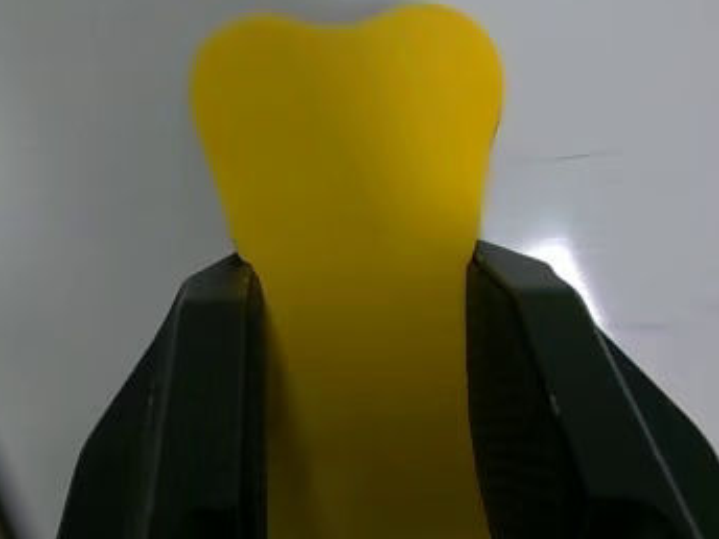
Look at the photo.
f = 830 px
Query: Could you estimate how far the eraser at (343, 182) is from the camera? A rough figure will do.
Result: Approximately 9cm
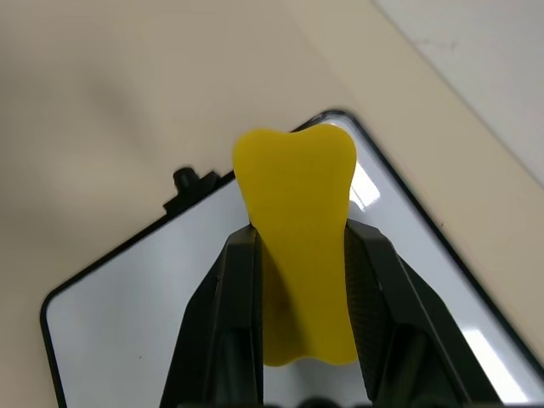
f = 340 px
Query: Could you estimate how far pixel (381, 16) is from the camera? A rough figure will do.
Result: Approximately 17cm
